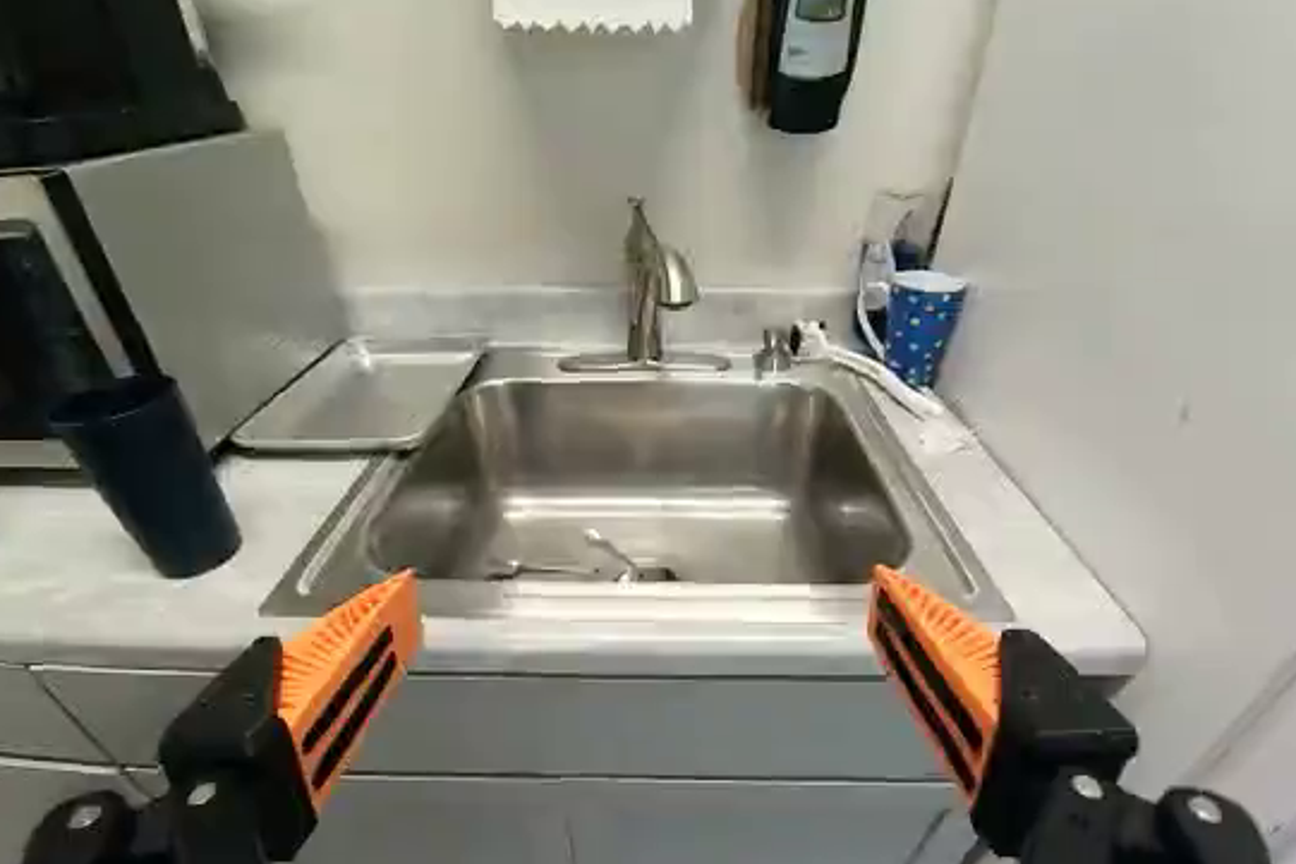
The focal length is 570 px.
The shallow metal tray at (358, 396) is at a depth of 80 cm.
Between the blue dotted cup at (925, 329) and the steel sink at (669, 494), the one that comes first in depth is the blue dotted cup.
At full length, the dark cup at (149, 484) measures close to 18 cm.
